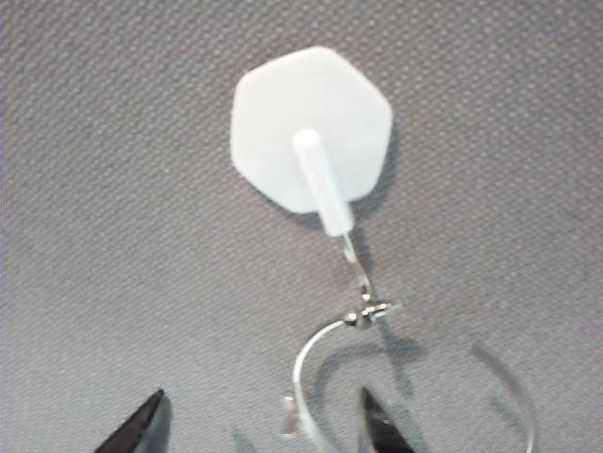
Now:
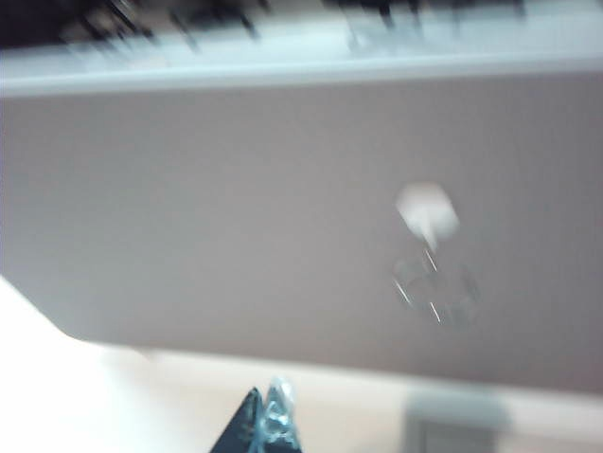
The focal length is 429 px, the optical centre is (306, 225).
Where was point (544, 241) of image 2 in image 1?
out of view
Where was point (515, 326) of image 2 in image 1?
out of view
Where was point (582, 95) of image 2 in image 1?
out of view
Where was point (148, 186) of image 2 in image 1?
out of view
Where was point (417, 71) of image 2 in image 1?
out of view
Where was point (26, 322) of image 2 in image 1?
out of view
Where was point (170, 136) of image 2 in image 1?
out of view
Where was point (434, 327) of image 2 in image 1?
out of view
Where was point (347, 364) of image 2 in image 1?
out of view
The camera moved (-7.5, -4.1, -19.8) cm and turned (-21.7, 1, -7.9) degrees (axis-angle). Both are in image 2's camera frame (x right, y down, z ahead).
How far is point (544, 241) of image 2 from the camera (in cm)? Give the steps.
Match in image 1: out of view, so can't triangulate
Depth ≈ 26.5 cm
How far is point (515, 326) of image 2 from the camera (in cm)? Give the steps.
Match in image 1: out of view, so can't triangulate
Depth ≈ 33.5 cm
